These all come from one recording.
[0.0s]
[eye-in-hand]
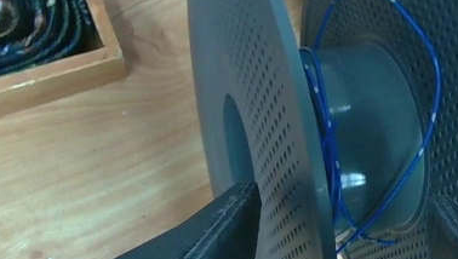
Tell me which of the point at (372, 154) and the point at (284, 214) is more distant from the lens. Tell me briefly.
The point at (372, 154) is further away.

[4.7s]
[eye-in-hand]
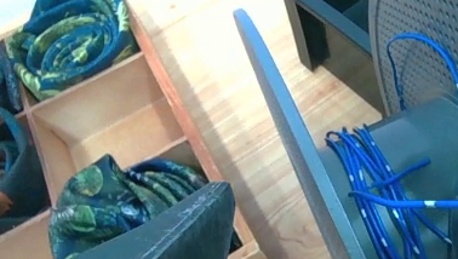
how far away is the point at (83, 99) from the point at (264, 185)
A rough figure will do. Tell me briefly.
I'd say 139 millimetres.

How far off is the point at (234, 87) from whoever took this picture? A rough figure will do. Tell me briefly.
Approximately 402 millimetres.

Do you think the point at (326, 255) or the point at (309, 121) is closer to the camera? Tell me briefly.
It's the point at (326, 255).

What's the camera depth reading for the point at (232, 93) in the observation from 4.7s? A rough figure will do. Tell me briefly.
About 400 millimetres.

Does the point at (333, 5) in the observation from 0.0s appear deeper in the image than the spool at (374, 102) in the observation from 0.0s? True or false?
true

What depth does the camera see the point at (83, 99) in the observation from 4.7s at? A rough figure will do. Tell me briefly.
The depth is 387 millimetres.

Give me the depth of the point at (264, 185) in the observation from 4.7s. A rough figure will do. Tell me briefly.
It's roughly 347 millimetres from the lens.

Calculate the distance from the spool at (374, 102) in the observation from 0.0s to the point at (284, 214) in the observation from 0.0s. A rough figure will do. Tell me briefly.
roughly 65 millimetres

